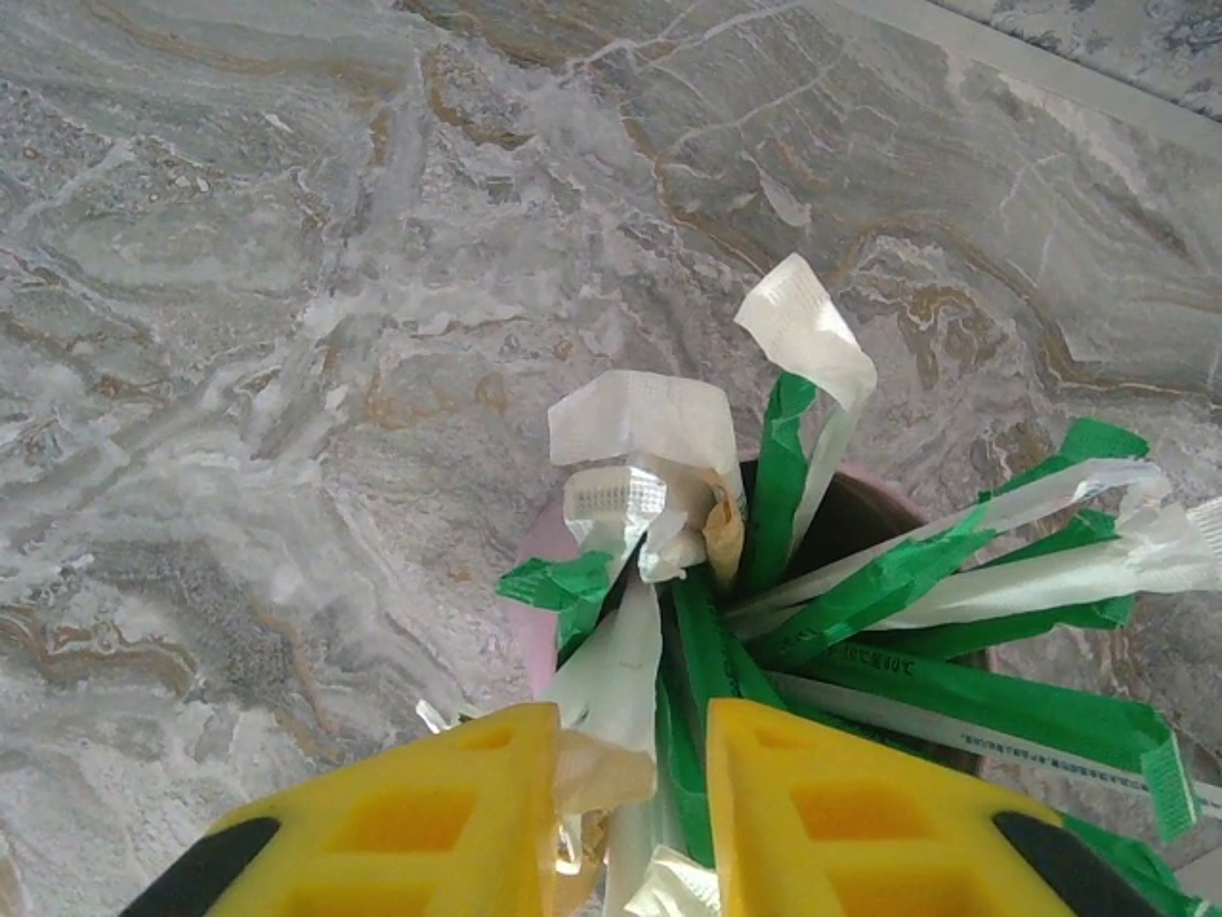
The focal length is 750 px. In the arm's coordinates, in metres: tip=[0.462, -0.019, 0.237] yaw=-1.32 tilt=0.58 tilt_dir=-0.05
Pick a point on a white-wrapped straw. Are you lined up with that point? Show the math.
White-wrapped straw: at (615, 698)
Where the gripper would land: (614, 718)
Gap right in the picture ≈ 0.001 m
Gap up in the picture ≈ 0.002 m
Picture right, in the arm's axes = (cos(yaw), sin(yaw)) = (cos(-1.32), sin(-1.32)) = (0.248, -0.969)
Picture up, in the arm's axes = (-sin(yaw), cos(yaw)) = (0.969, 0.248)
Move = gap right · picture right + gap up · picture up = 0.001 · (0.248, -0.969) + 0.002 · (0.969, 0.248) = (0.002, 0.000) m
Target = tip + move = (0.462, -0.019) + (0.002, 0.000) = (0.464, -0.019) m
Distance to move = √(0.002² + 0.000²) = 0.002 m
Lined up (within 0.02 m)? 0.002 < 0.02, so yes
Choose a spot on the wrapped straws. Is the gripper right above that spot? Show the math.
Wrapped straws: at (898, 575)
Where the gripper would land: (614, 718)
Gap right in the picture ≈ 0.049 m
Gap up in the picture ≈ 0.018 m
Picture right, in the arm's axes = (cos(yaw), sin(yaw)) = (cos(-1.32), sin(-1.32)) = (0.248, -0.969)
Picture up, in the arm's axes = (-sin(yaw), cos(yaw)) = (0.969, 0.248)
Move = gap right · picture right + gap up · picture up = 0.049 · (0.248, -0.969) + 0.018 · (0.969, 0.248) = (0.030, -0.043) m
Target = tip + move = (0.462, -0.019) + (0.030, -0.043) = (0.492, -0.062) m
Distance to move = √(0.030² + (-0.043)²) = 0.052 m
Lined up (within 0.02 m)? 0.052 ≥ 0.02, so no
